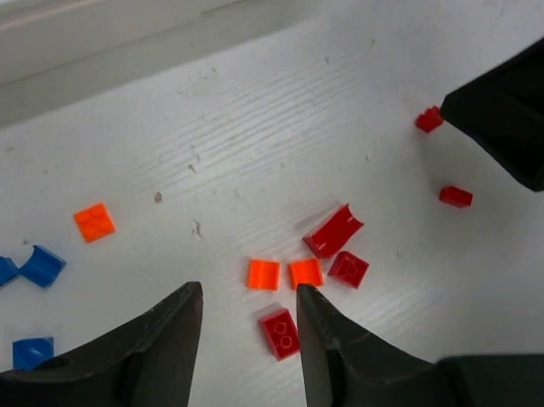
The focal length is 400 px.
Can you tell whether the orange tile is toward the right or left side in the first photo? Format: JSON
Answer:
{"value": "left"}
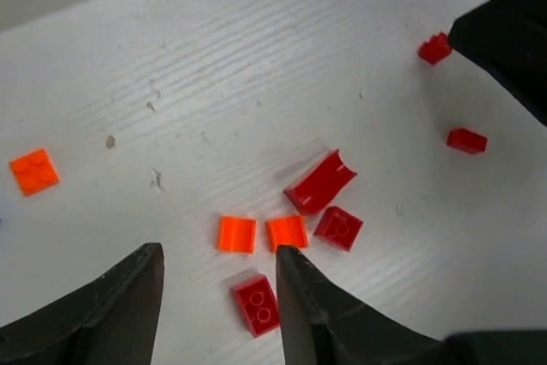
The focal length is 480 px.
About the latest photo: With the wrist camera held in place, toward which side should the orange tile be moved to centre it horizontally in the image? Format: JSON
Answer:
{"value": "right"}
